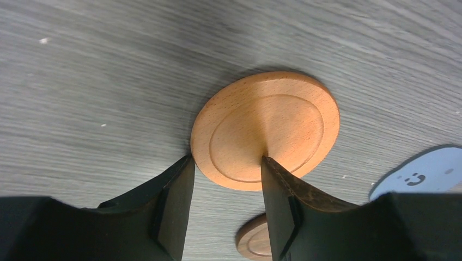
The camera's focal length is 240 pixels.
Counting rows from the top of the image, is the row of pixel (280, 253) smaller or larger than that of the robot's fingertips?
Larger.
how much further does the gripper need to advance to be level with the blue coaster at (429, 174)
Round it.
2 cm.
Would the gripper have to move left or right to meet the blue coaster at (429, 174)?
Right.
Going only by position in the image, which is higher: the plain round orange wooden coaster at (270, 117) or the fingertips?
The plain round orange wooden coaster at (270, 117).
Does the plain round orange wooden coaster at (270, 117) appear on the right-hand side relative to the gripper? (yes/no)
Yes.
